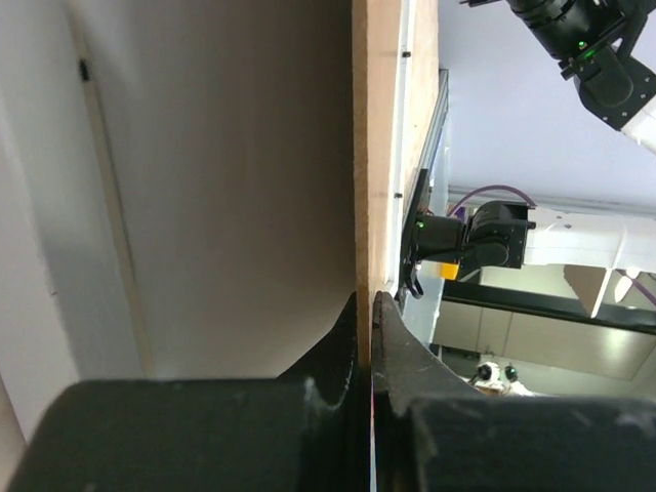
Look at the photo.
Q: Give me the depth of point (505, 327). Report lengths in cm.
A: Its depth is about 434.6cm.
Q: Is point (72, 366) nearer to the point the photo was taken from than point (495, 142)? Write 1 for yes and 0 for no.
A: 1
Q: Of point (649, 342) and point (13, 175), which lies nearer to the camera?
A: Point (13, 175) is in front.
